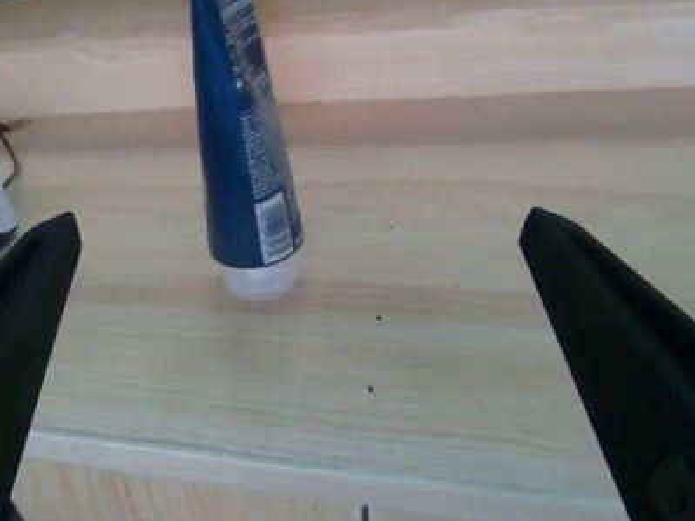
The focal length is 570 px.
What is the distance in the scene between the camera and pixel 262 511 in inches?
9.57

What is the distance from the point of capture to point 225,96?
25.8 cm

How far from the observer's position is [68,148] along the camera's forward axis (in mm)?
567

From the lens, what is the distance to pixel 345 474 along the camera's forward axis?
9.03 inches

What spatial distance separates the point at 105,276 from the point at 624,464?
0.33 meters

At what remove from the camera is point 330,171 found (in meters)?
0.46

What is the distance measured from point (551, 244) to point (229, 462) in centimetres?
17.2

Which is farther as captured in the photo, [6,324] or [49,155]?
[49,155]

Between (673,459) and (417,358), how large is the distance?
0.20 m

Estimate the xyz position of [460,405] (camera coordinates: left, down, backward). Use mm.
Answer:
(-48, 62, -257)

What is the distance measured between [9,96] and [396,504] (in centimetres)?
70.8

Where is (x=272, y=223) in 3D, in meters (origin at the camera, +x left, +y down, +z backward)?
(0.040, -0.020, -0.304)

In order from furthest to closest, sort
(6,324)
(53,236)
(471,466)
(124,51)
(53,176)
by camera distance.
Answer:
(124,51), (53,176), (471,466), (53,236), (6,324)

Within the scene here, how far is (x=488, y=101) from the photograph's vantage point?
21.91 inches

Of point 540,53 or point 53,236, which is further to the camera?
point 540,53

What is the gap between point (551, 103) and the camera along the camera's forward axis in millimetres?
545

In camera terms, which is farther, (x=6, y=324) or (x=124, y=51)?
(x=124, y=51)

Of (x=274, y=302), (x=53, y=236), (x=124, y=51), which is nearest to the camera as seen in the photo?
(x=53, y=236)

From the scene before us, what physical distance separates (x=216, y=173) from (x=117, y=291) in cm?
11.6

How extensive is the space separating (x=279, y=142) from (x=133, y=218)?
181mm

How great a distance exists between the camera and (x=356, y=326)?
0.30 m

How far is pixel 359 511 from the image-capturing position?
235 mm

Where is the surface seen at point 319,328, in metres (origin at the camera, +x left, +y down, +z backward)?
(0.015, 0.036, -0.303)
